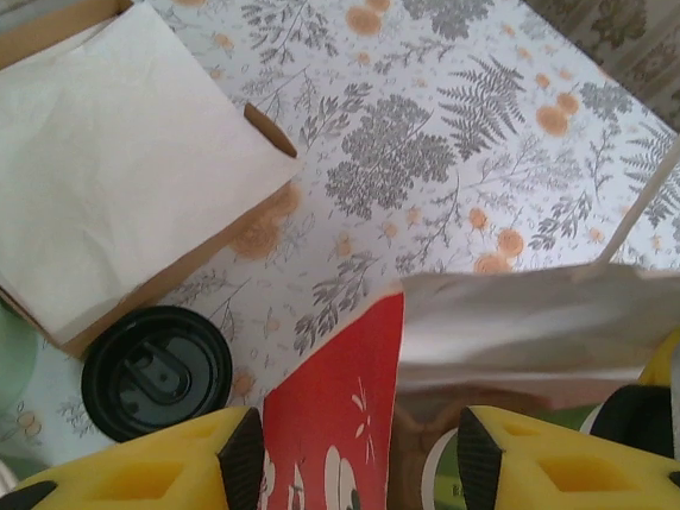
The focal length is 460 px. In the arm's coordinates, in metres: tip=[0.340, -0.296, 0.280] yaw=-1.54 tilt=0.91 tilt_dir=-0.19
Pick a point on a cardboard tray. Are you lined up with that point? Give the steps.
Cardboard tray: pixel (206, 252)
Going straight down, the gripper lands at: (261, 459)
Offset right in the picture ≈ -0.052 m
Offset up in the picture ≈ 0.139 m
Picture right, in the arm's axes = (cos(yaw), sin(yaw)) = (cos(-1.54), sin(-1.54)) = (0.031, -1.000)
Picture up, in the arm's axes = (-sin(yaw), cos(yaw)) = (1.000, 0.031)
Move = offset right × picture right + offset up × picture up = -0.052 × (0.031, -1.000) + 0.139 × (1.000, 0.031) = (0.137, 0.056) m
Goal = tip + move = (0.340, -0.296) + (0.137, 0.056) = (0.477, -0.240) m
Distance to move = √(0.137² + 0.056²) = 0.148 m
Lined up (within 0.02 m)? 0.148 ≥ 0.02, so no
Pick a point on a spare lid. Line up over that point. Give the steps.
Spare lid: pixel (158, 373)
Going straight down, the gripper lands at: (261, 459)
Offset right in the picture ≈ -0.072 m
Offset up in the picture ≈ 0.052 m
Picture right, in the arm's axes = (cos(yaw), sin(yaw)) = (cos(-1.54), sin(-1.54)) = (0.031, -1.000)
Picture up, in the arm's axes = (-sin(yaw), cos(yaw)) = (1.000, 0.031)
Move = offset right × picture right + offset up × picture up = -0.072 × (0.031, -1.000) + 0.052 × (1.000, 0.031) = (0.050, 0.074) m
Goal = tip + move = (0.340, -0.296) + (0.050, 0.074) = (0.390, -0.222) m
Distance to move = √(0.050² + 0.074²) = 0.089 m
Lined up to begin with (within 0.02 m)? 0.089 ≥ 0.02, so no
